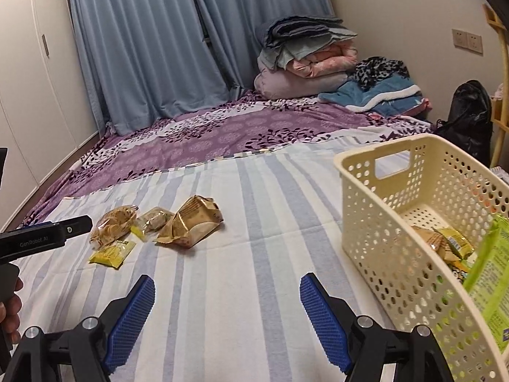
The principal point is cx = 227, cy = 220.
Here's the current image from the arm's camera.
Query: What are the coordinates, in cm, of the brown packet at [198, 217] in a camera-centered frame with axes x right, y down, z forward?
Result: [-4.0, 0.1, 30.9]
